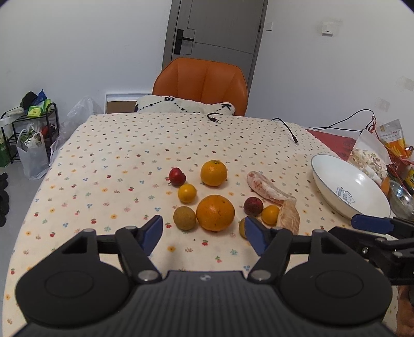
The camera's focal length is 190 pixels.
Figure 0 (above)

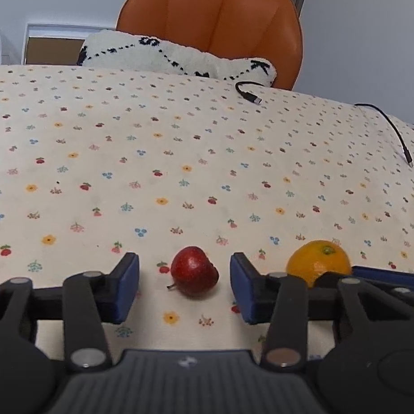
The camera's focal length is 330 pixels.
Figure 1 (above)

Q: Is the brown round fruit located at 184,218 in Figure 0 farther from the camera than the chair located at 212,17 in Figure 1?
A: no
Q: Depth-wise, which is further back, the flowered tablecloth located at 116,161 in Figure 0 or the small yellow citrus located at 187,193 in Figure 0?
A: the flowered tablecloth
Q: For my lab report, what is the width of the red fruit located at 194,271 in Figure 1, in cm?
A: 2.2 cm
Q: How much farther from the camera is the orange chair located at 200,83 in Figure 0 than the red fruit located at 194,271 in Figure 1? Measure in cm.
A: 77.2 cm
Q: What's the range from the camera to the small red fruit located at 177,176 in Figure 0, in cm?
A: 26.3 cm
